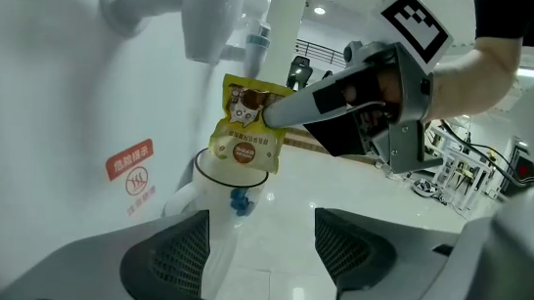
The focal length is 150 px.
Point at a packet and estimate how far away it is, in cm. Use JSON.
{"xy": [241, 139], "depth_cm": 15.5}
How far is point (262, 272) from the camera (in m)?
0.476
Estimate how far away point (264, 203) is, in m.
0.887
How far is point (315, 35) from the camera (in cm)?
595.4
